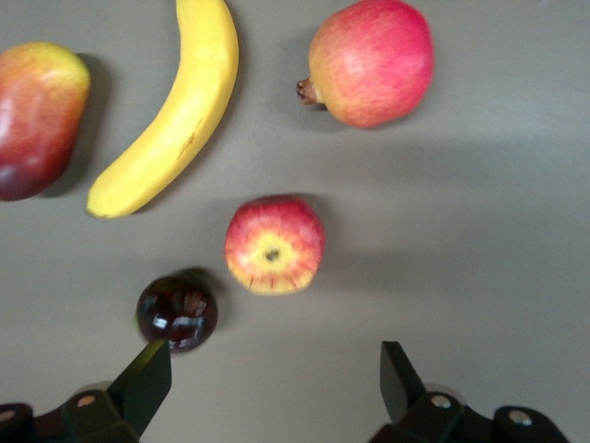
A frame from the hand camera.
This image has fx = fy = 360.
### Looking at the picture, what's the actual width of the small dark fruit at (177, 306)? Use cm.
approx. 5.7 centimeters

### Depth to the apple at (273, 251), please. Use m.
approx. 0.230 meters

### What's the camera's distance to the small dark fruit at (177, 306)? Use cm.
approx. 25.9 centimeters

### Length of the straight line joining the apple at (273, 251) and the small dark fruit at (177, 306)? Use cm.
approx. 8.8 centimeters

